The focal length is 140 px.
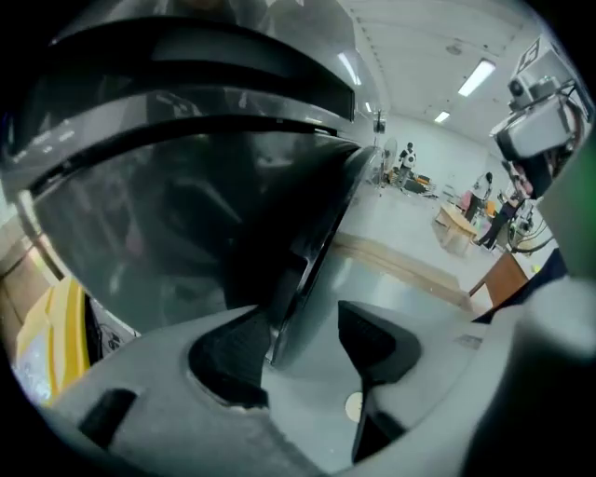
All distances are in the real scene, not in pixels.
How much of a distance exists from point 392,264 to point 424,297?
393mm

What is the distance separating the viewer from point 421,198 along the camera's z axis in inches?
142.40

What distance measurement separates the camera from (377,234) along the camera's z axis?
176.7 cm

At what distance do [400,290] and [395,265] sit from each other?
0.31 metres

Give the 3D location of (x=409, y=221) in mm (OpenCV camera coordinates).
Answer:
(1971, -277, 2206)

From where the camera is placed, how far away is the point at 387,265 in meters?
1.08

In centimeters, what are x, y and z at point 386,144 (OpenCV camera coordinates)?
(196.3, -213.7, 264.8)

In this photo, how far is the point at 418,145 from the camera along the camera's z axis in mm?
3099

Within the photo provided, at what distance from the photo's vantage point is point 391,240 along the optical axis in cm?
167.3

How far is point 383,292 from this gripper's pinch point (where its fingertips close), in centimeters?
98.0

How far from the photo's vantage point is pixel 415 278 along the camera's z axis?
3.166 feet

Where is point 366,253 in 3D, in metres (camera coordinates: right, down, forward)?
(0.582, 0.158, 1.194)

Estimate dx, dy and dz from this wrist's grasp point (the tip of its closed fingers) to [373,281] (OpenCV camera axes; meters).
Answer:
(0.511, 0.275, 0.813)

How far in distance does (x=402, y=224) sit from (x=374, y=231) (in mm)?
732

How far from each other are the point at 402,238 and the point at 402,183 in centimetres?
356.3

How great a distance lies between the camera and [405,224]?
2.07 m

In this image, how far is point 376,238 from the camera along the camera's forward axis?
1692mm

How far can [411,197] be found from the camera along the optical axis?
345.8 centimetres

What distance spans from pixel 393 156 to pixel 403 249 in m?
2.35

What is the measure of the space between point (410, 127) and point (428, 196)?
7.805ft
